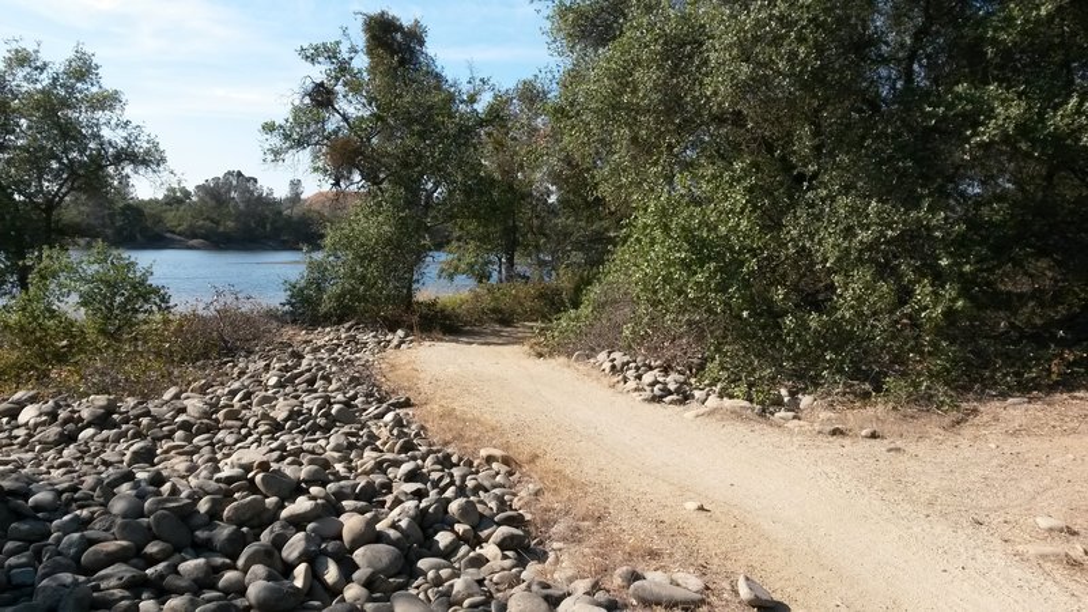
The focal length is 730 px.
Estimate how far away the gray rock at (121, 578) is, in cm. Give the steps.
Opposite edges: (91, 577), (146, 575)
Actual span ≈ 33.3 cm
Span in pixels = √((146 - 91)² + (577 - 575)²) = 55 px
Depth = focal length × actual span / span in pixels = 730 × 33.3 / 55 = 442.0 cm
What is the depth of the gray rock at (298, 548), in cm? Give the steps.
Opposite edges: (286, 564), (315, 535)
Actual span ≈ 28.6 cm
Span in pixels = √((315 - 286)² + (564 - 535)²) = 41 px
Depth = focal length × actual span / span in pixels = 730 × 28.6 / 41 = 509.2 cm
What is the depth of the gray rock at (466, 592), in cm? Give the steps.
Opposite edges: (450, 601), (480, 586)
Actual span ≈ 21.6 cm
Span in pixels = √((480 - 450)² + (601 - 586)²) = 34 px
Depth = focal length × actual span / span in pixels = 730 × 21.6 / 34 = 463.8 cm
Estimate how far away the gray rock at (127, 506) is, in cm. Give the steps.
Opposite edges: (107, 505), (143, 505)
Actual span ≈ 25.6 cm
Span in pixels = 143 - 107 = 36 px
Depth = focal length × actual span / span in pixels = 730 × 25.6 / 36 = 519.1 cm
